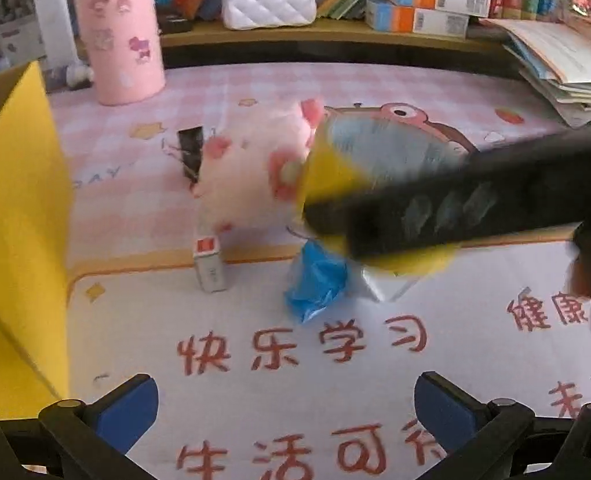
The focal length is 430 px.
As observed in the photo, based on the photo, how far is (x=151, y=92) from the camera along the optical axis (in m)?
0.46

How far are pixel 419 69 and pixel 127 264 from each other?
0.47m

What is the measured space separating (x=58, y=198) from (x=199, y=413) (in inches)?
7.40

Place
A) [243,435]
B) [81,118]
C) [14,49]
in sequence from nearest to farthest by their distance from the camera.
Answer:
[243,435], [81,118], [14,49]

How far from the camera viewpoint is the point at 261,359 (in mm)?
221

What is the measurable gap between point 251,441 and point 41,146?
227mm

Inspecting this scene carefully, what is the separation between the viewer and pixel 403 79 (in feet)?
1.69

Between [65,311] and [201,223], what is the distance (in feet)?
0.33

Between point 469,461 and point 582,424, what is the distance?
31 millimetres

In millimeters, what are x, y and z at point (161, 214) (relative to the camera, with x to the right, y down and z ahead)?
(-98, -20, 307)

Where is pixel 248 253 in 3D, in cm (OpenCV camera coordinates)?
(-3.0, 0.9, 27.8)

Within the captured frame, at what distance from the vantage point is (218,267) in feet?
0.79

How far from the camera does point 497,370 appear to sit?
0.21 metres

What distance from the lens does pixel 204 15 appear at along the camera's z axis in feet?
1.86

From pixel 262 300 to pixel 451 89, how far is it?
40.7 centimetres

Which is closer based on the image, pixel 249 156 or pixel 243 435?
pixel 243 435

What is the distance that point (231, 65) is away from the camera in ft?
1.77

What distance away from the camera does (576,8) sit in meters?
0.51

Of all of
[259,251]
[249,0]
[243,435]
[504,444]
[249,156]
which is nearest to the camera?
[504,444]

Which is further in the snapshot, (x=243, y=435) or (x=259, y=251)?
(x=259, y=251)

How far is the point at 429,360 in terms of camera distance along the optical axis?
0.724 ft

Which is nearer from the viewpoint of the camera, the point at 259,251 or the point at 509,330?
the point at 509,330

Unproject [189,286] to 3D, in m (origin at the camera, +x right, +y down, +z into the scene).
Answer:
(-0.064, 0.028, 0.257)
